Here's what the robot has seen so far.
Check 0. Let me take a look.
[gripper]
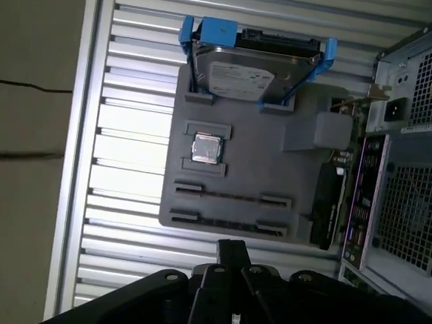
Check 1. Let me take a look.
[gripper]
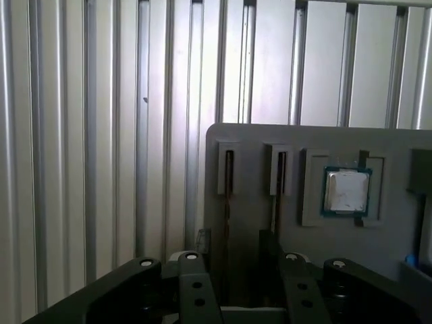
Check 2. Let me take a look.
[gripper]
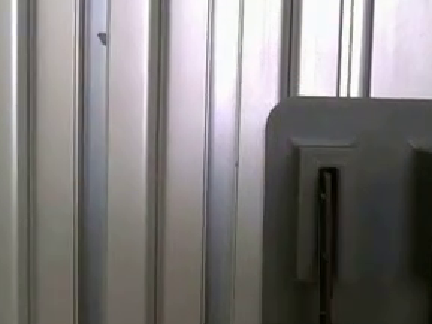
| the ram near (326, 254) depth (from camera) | 16.1 cm |
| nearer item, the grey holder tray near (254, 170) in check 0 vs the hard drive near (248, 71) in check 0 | The hard drive |
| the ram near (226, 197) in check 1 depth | 18.9 cm |
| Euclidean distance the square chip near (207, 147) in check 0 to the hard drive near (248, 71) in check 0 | 12.1 cm |
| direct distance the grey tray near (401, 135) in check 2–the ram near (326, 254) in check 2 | 4.1 cm |
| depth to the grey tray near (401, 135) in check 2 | 16.6 cm |
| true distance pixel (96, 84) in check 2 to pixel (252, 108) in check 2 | 4.7 cm |
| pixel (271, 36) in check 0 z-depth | 22.2 cm |
